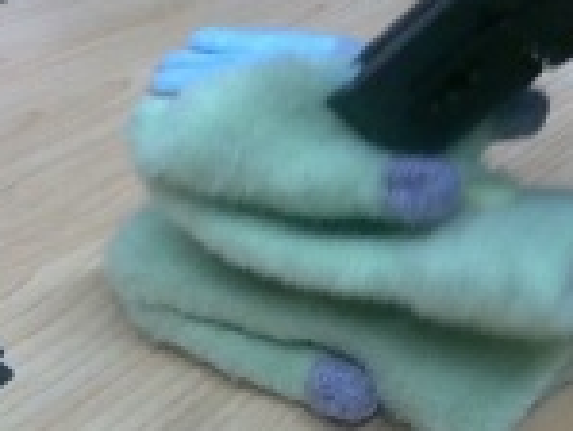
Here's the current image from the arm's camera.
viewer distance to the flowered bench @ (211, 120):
Not visible.
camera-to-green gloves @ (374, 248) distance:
16.4 cm.
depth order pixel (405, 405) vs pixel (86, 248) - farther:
Pixel (86, 248).
